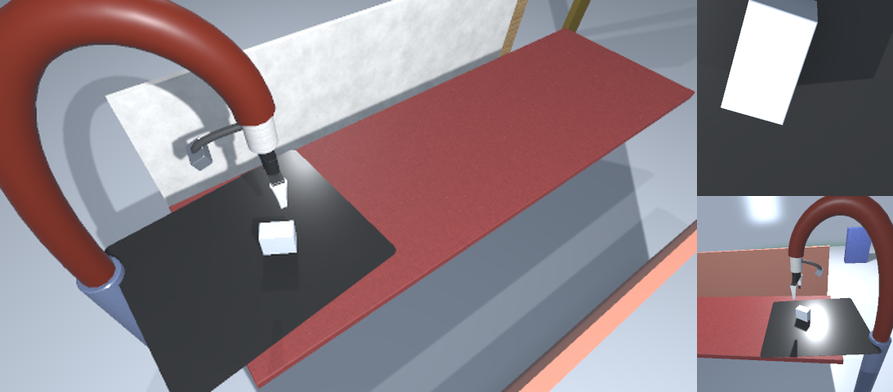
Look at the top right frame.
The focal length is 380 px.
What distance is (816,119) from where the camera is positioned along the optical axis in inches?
13.13

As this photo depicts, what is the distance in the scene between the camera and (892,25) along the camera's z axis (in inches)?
11.59

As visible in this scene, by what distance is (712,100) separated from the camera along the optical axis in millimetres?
330

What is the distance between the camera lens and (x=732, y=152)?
1.152 feet

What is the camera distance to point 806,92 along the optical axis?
323 mm

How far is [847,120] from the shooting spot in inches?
13.09

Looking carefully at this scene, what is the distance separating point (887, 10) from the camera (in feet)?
0.951

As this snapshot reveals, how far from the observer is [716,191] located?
1.217 ft

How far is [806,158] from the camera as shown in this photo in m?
0.351
